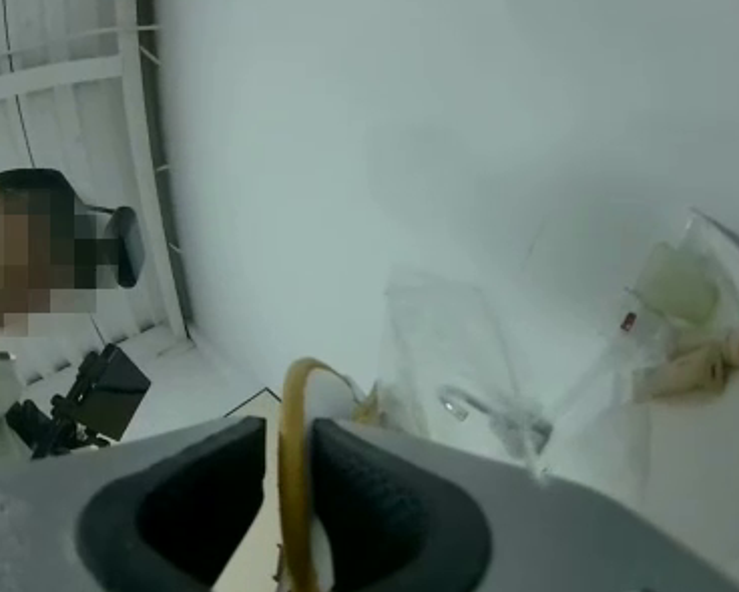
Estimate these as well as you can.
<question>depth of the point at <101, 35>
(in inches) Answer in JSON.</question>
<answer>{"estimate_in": 29}</answer>
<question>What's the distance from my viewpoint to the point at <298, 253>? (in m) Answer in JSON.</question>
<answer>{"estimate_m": 0.97}</answer>
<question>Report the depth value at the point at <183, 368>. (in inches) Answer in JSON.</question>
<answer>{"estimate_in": 77}</answer>
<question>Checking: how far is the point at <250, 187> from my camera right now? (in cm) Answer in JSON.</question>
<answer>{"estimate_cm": 98}</answer>
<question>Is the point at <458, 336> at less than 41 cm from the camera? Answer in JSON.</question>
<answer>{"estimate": false}</answer>
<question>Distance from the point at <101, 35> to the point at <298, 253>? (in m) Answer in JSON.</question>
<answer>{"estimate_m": 1.48}</answer>
